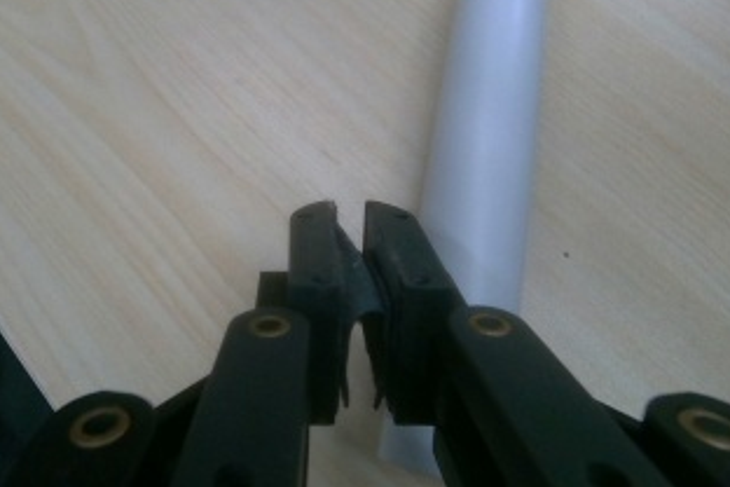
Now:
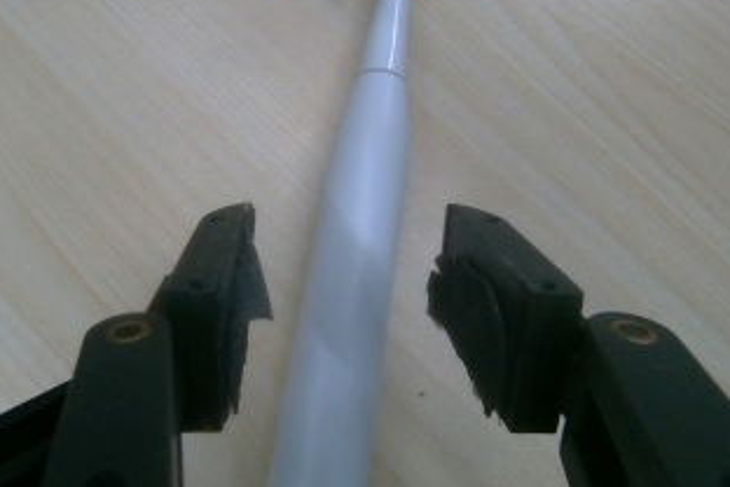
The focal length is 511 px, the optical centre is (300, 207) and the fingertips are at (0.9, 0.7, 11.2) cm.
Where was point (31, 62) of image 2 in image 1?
out of view
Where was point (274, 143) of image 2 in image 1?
[391, 6]
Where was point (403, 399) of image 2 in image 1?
[549, 261]
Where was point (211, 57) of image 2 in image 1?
out of view
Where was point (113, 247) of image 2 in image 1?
[223, 99]
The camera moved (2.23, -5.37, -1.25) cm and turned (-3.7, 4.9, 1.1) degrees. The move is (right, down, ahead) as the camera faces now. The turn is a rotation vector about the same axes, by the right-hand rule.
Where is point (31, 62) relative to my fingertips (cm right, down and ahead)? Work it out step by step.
Same point in image 1: out of view, so can't triangulate
Depth by eye ≈ 17.4 cm
Right of the camera ≈ -9.3 cm
Down from the camera ≈ -5.0 cm
Offset = (right, down, depth) - fingertips = (-9.3, -5.0, 17.4) - (0.9, 0.7, 11.2) = (-10.2, -5.7, 6.2) cm
Would the fingertips close on that exact spot? no
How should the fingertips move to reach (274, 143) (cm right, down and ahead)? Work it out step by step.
Same point in image 1: (391, 6)
Lens distortion: small
With the camera's turn undone = (391, 6) rotated by (3.7, -4.9, -1.1) degrees = (344, -32)
Disparity in y = -32 - 143 = -175 px
Pixels from centre = -32 - 207 = -239 px
Depth = (focal length * move down - pixels from centre * move ahead) / disparity = (511 * (-5.37) - (-239) * (-1.25)) / (-175) = (-2744.07 - 298.75) / (-175) = -3042.82 / (-175) = 17.4 cm
Right of the camera = (x - centre x) * depth / focal length = (274 - 300) * 17.4 / 511 = -0.9 cm
Down from the camera = (y - centre y) * depth / focal length = (143 - 207) * 17.4 / 511 = -2.2 cm
Offset = (right, down, depth) - fingertips = (-0.9, -2.2, 17.4) - (0.9, 0.7, 11.2) = (-1.8, -2.9, 6.2) cm
Would the fingertips close on that exact spot? no
